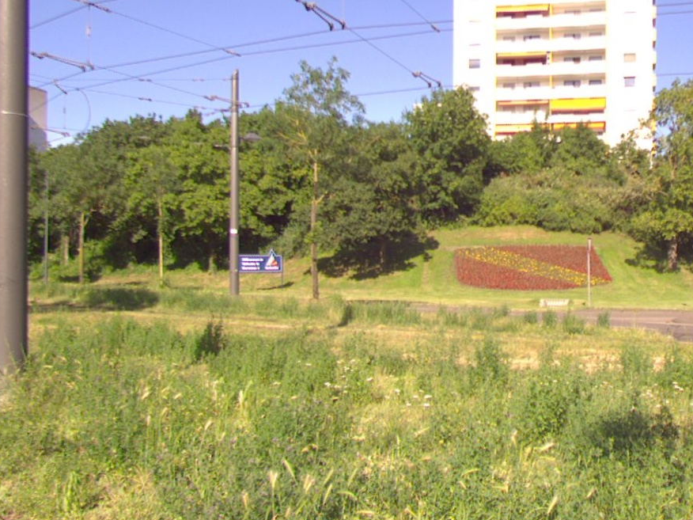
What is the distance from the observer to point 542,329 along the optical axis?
17.7m

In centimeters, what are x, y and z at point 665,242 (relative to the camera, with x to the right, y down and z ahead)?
(2076, -112, 4900)

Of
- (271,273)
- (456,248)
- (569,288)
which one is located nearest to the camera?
(569,288)

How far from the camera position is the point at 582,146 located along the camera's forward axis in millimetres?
60049

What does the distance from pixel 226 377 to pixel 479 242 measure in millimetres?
43906

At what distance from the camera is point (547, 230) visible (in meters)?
52.1

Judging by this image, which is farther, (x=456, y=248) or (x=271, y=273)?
(x=456, y=248)

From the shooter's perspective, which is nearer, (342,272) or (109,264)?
(342,272)

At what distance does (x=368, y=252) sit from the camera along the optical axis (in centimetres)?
5277

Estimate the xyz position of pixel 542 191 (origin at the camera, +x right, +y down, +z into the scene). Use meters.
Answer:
(13.40, -4.62, 53.00)

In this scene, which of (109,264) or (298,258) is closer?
(298,258)

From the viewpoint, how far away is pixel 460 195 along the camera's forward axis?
171 feet

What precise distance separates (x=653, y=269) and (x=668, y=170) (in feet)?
22.1

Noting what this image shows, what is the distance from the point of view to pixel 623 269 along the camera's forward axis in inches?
1793

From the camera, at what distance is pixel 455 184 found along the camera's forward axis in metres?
52.3

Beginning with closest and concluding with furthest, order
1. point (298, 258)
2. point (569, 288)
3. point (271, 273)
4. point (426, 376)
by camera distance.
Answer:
point (426, 376), point (569, 288), point (271, 273), point (298, 258)

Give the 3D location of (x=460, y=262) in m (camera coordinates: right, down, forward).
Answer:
(6.93, 0.14, 48.02)

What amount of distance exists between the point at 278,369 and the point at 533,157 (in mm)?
52318

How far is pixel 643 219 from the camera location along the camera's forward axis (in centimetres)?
4309

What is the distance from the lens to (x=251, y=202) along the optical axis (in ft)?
184

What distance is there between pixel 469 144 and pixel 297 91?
27859 mm

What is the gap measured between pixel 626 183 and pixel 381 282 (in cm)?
2167

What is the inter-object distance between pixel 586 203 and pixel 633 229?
878 cm
